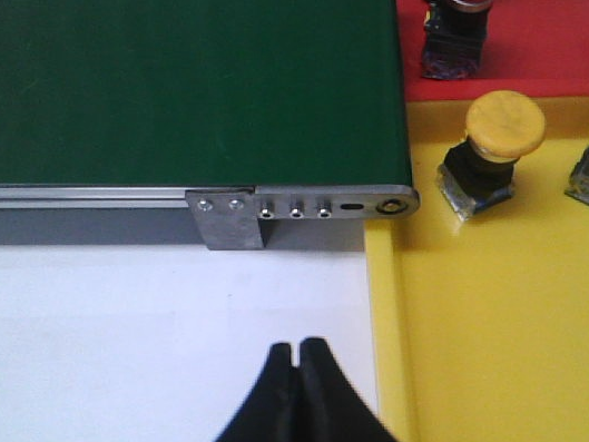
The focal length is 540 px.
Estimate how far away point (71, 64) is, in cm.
30.7
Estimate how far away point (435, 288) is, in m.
0.316
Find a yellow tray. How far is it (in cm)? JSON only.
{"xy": [513, 313], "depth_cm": 30.8}
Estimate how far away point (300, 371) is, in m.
0.099
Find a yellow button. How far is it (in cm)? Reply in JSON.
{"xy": [503, 119], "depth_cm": 27.1}
